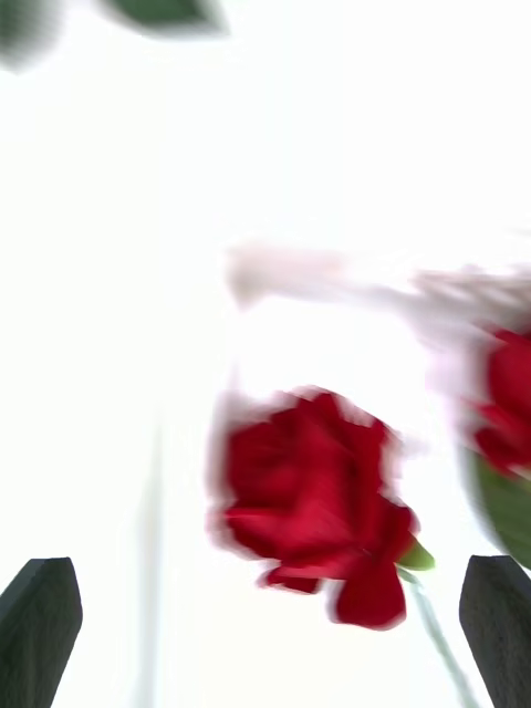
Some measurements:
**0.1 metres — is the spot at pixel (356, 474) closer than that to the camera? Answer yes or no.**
no

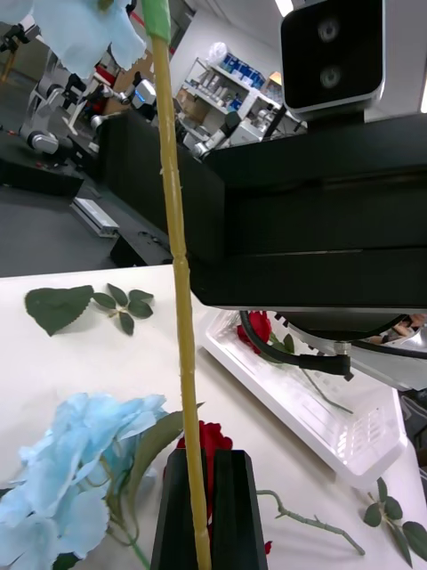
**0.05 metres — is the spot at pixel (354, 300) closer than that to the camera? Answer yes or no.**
no

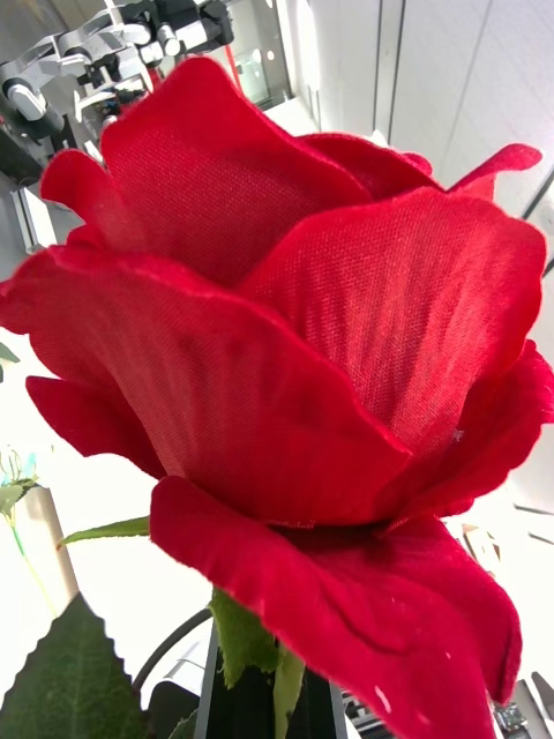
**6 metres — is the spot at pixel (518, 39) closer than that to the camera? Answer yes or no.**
yes

